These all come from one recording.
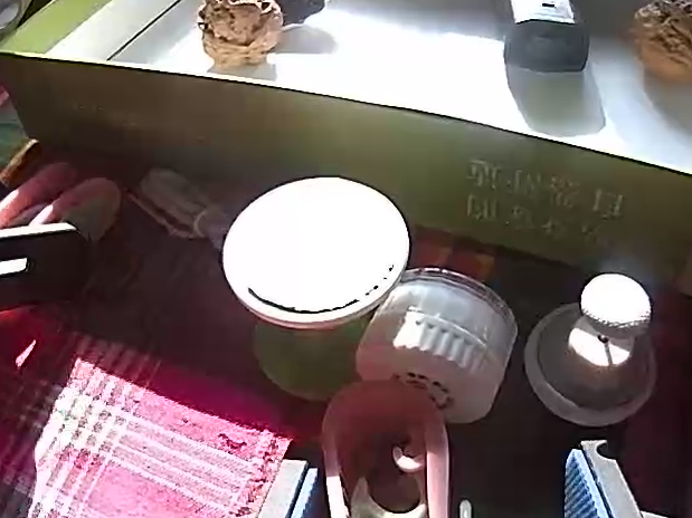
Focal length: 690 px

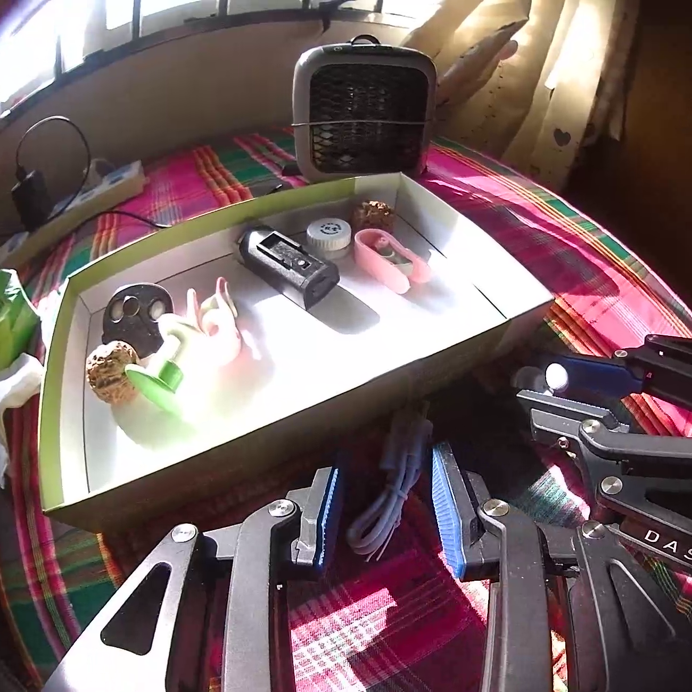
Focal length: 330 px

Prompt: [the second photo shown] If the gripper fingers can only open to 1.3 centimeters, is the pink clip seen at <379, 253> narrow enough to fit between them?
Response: No.

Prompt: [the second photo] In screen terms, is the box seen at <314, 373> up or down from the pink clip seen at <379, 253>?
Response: down

